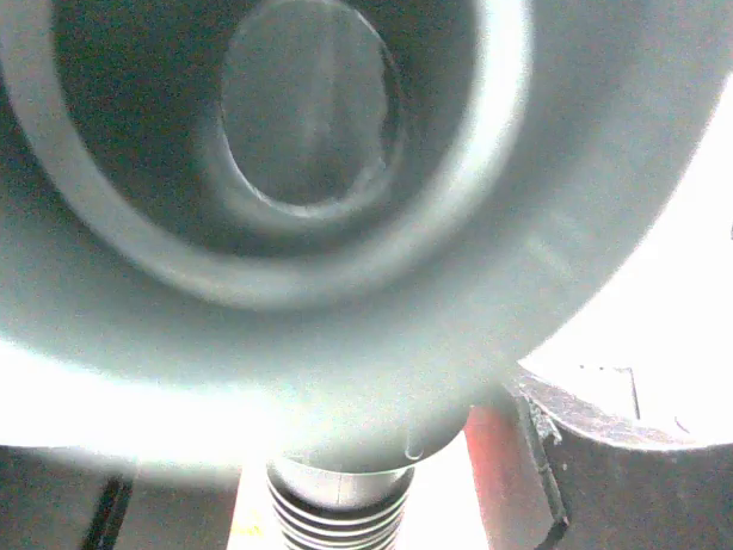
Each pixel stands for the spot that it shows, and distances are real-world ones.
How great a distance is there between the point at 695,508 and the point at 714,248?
2.460ft

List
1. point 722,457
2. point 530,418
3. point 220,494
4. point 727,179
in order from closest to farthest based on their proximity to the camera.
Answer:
1. point 722,457
2. point 530,418
3. point 220,494
4. point 727,179

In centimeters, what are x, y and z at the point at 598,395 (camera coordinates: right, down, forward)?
(35.4, 18.4, 70.8)

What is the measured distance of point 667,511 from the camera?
5.1 cm

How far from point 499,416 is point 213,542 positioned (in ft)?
0.226

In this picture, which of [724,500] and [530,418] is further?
[530,418]

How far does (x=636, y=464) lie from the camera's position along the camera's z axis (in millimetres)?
51

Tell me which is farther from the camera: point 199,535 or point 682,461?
point 199,535

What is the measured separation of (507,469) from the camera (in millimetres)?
95

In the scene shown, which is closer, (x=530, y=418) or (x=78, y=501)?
(x=78, y=501)

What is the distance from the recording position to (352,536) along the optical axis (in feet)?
0.391

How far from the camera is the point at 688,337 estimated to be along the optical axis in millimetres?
723

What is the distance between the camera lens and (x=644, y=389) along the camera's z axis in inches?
27.39

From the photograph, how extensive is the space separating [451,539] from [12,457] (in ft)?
2.043

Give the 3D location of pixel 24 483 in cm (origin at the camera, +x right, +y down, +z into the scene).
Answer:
(-3.6, 2.2, 4.8)

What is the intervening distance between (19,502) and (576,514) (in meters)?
0.069

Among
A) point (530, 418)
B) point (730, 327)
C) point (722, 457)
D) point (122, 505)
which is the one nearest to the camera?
point (722, 457)

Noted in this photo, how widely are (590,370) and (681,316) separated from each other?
155 millimetres

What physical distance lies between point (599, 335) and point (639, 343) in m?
0.060

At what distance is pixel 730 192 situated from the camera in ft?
1.985

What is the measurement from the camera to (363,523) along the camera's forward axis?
0.385ft

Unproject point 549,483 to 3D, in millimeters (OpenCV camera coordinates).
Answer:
(29, 33, 73)

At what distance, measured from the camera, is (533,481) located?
81 millimetres
